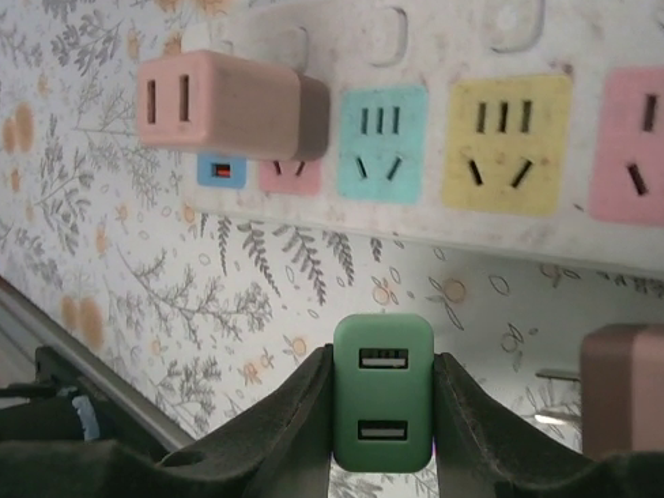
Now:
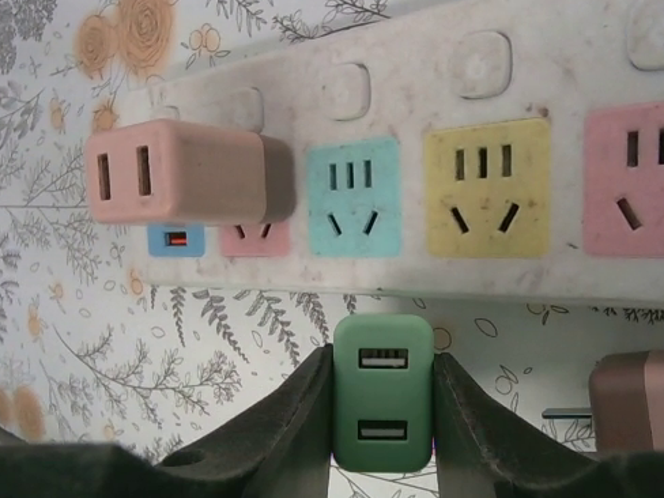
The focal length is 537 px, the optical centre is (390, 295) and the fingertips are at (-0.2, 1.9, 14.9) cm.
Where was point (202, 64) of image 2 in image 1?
[263, 2]
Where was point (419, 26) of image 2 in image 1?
out of view
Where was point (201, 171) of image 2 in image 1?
[236, 103]
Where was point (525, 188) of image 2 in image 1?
[541, 145]
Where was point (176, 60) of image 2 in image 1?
out of view
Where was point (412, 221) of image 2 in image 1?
[432, 170]
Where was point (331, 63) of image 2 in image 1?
[373, 6]
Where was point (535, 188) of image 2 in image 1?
[550, 146]
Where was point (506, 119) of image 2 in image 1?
[530, 73]
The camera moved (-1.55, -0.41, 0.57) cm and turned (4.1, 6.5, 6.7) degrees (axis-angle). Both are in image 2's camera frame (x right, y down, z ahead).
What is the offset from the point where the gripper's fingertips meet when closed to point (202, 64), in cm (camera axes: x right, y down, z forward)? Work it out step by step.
Same point in image 1: (263, 2)
Lens distortion: small
With the camera's turn undone = (263, 2) rotated by (-4.1, -6.5, -6.7) degrees = (171, 60)
Shift in x = 171 - 202 = -31 px
Pixels from centre = 171 - 390 = -219 px
Depth = (focal length * move right - pixels from centre * move ahead) / shift = (537 * (-1.55) - (-219) * 0.57) / (-31) = (-832.35 - (-124.83)) / (-31) = -707.52 / (-31) = 22.8 cm
Right of the camera = (x - centre x) * depth / focal length = (202 - 390) * 22.8 / 537 = -8.0 cm
Down from the camera = (y - centre y) * depth / focal length = (64 - 295) * 22.8 / 537 = -9.8 cm
From the fingertips = (right, down, depth) - fingertips = (-8.0, -9.8, 22.8) - (-0.2, 1.9, 14.9) = (-7.8, -11.7, 7.9) cm
Between the fingers? no
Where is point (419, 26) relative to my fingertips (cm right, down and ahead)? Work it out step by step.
Same point in image 1: out of view, so can't triangulate
Depth ≈ 14.1 cm
Right of the camera = (x - centre x) * depth / focal length = (419 - 390) * 14.1 / 537 = 0.8 cm
Down from the camera = (y - centre y) * depth / focal length = (26 - 295) * 14.1 / 537 = -7.1 cm
From the fingertips = (right, down, depth) - fingertips = (0.8, -7.1, 14.1) - (-0.2, 1.9, 14.9) = (1.0, -9.0, -0.8) cm
Between the fingers? no
